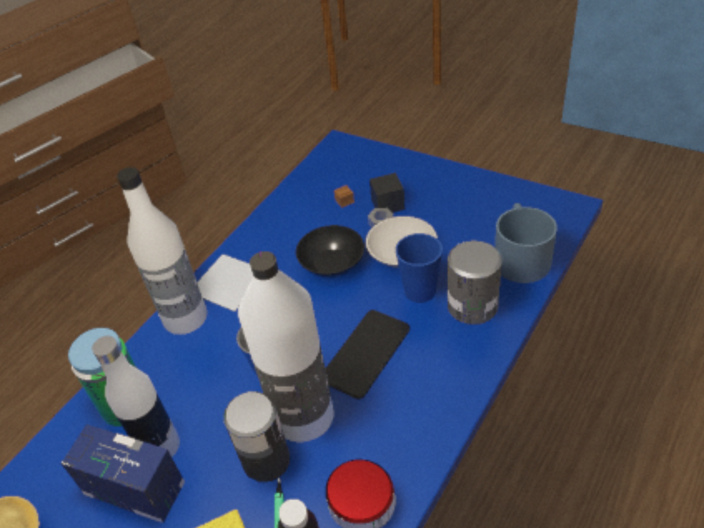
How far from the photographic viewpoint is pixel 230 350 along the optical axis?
1081mm

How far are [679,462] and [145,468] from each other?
1177 millimetres

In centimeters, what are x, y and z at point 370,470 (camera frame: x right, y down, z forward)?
(2.1, 25.9, 88.5)

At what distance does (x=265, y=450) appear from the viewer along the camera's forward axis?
0.864m

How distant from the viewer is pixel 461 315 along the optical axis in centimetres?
106.5

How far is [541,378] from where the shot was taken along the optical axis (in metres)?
1.716

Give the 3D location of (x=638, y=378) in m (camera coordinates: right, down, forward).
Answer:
(0.652, 0.265, 1.697)

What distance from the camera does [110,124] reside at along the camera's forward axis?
6.262ft

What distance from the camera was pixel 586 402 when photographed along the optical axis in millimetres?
1664

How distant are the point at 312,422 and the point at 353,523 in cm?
14.5

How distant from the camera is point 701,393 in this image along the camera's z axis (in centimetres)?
165.7

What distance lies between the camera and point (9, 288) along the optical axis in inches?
82.58

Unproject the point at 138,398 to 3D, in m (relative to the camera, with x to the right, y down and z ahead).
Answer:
(-0.267, 0.170, 0.855)

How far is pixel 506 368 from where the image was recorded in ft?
3.342
